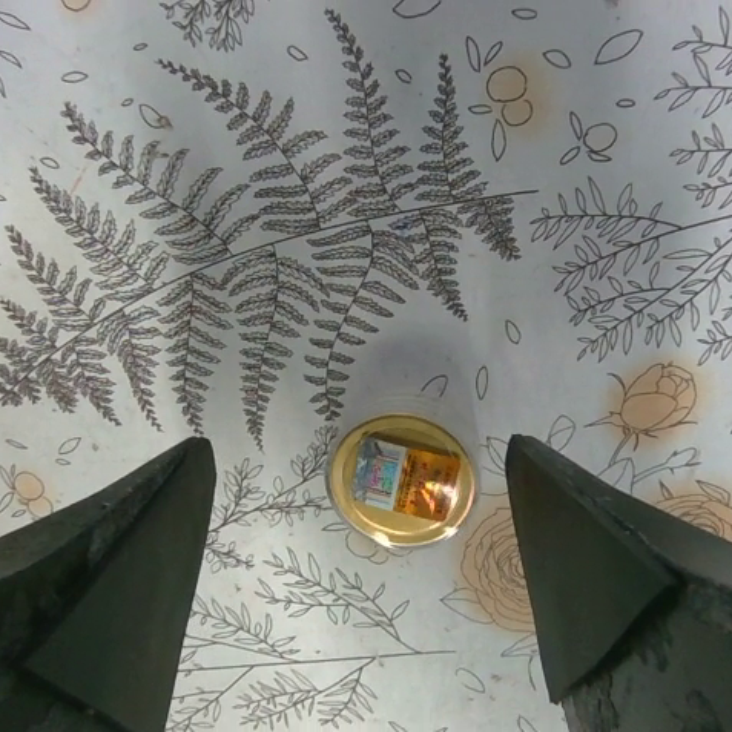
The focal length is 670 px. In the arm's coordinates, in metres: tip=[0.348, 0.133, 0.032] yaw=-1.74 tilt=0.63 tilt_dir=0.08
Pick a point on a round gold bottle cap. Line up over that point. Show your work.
Round gold bottle cap: pixel (398, 464)
Spot straight below the gripper: (371, 426)
Error right in the picture ≈ 0.007 m
Error up in the picture ≈ -0.008 m
Picture right, in the arm's axes = (cos(yaw), sin(yaw)) = (cos(-1.74), sin(-1.74)) = (-0.168, -0.986)
Picture up, in the arm's axes = (-sin(yaw), cos(yaw)) = (0.986, -0.168)
Move = error right · picture right + error up · picture up = 0.007 · (-0.168, -0.986) + (-0.008) · (0.986, -0.168) = (-0.009, -0.006) m
New position = tip + move = (0.348, 0.133) + (-0.009, -0.006) = (0.339, 0.127) m
Distance to move = √((-0.009)² + (-0.006)²) = 0.011 m
Lined up to begin with (within 0.02 m)? 0.011 < 0.02, so yes
